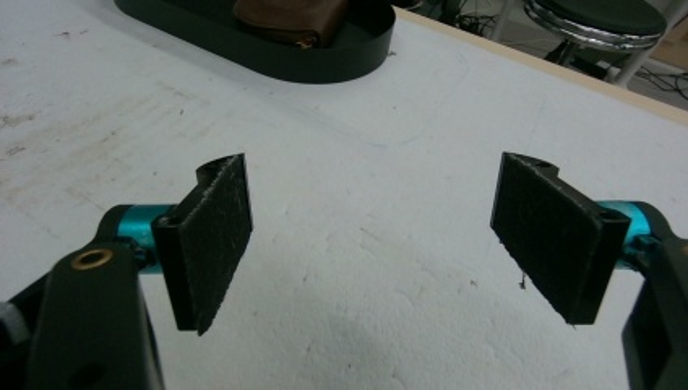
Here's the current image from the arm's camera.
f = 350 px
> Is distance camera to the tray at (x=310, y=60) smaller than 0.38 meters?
Yes.
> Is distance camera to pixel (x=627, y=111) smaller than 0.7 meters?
Yes.
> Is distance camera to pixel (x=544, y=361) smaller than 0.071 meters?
No.
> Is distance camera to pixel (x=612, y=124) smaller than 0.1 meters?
No.
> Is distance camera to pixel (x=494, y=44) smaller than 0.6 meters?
Yes.
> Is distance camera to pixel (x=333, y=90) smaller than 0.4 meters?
Yes.
